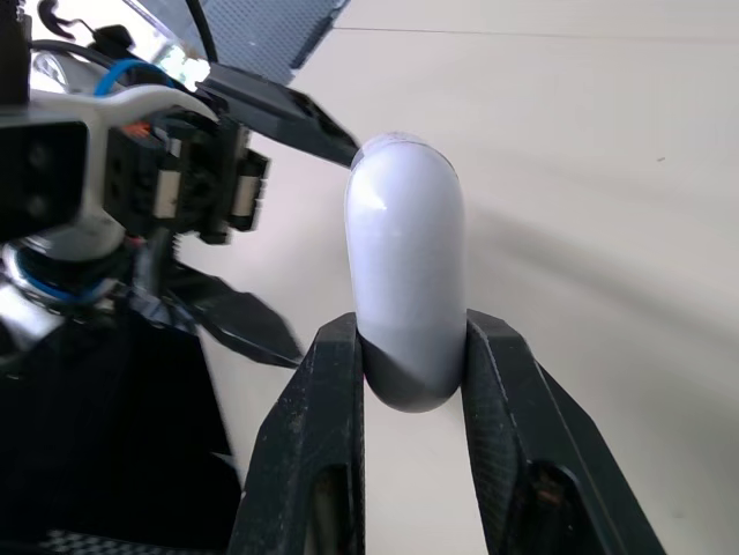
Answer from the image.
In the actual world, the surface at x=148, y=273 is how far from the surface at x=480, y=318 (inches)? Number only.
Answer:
5.5
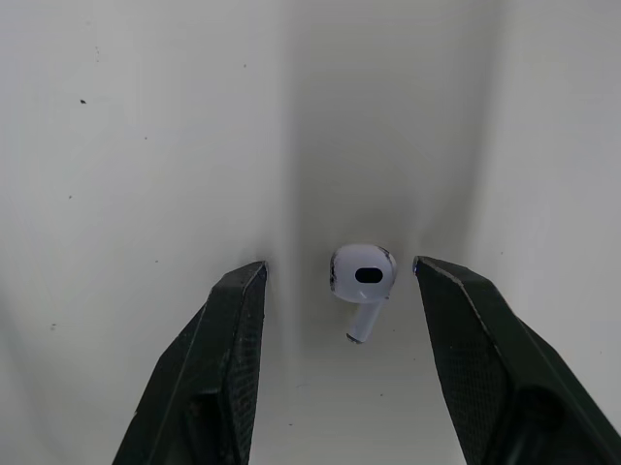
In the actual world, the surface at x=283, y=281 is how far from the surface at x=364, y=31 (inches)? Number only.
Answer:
2.6
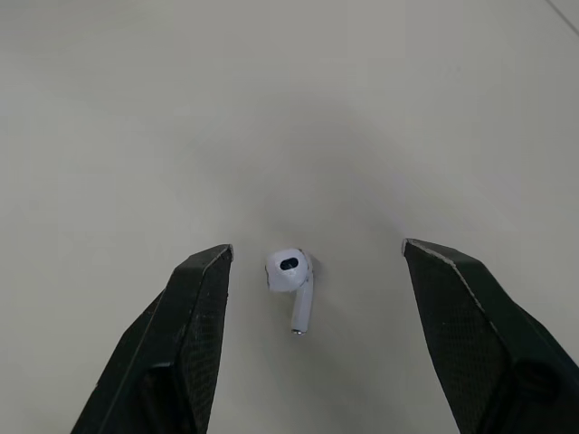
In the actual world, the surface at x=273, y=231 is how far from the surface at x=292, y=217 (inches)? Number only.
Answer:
0.3
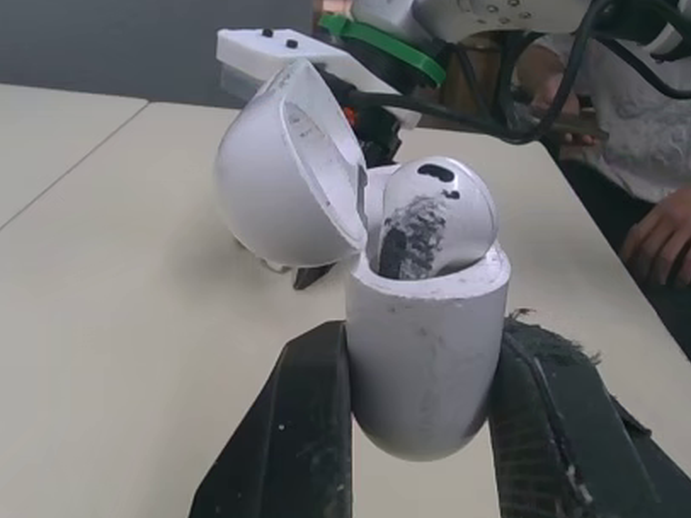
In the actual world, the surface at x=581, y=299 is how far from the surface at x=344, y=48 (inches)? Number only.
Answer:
7.7
